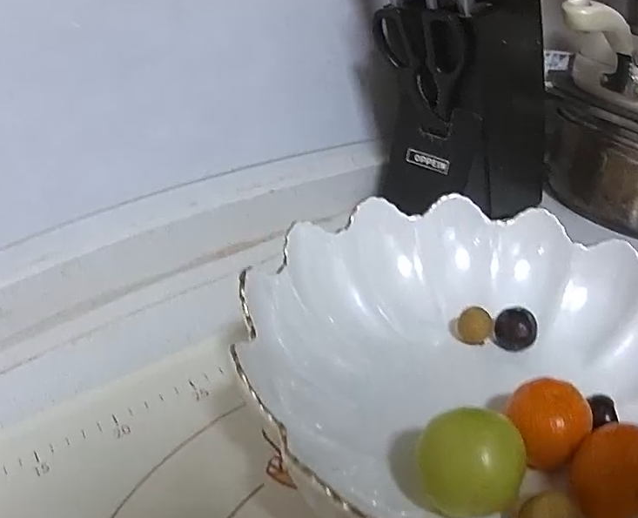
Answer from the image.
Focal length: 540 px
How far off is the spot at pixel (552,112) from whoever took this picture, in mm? 574 mm
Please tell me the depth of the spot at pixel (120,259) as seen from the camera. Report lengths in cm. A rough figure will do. 37 cm
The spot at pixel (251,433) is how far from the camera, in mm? 265 mm
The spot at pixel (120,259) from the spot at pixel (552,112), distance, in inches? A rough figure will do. 19 in
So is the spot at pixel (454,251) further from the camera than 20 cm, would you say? yes
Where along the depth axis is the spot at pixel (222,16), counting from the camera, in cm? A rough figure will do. 36 cm
